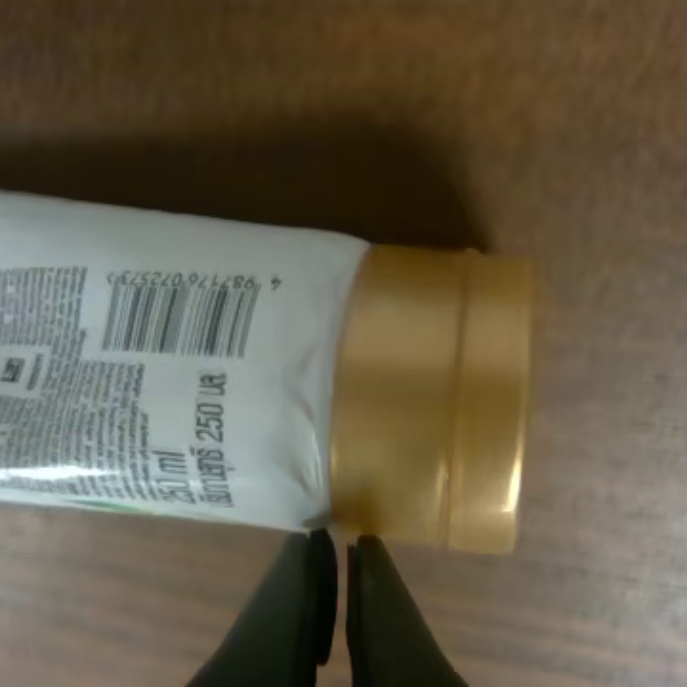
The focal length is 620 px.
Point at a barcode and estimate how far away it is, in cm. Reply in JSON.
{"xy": [186, 321], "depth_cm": 10.6}
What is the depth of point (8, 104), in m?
0.13
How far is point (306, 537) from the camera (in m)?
0.09
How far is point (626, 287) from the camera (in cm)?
11.8
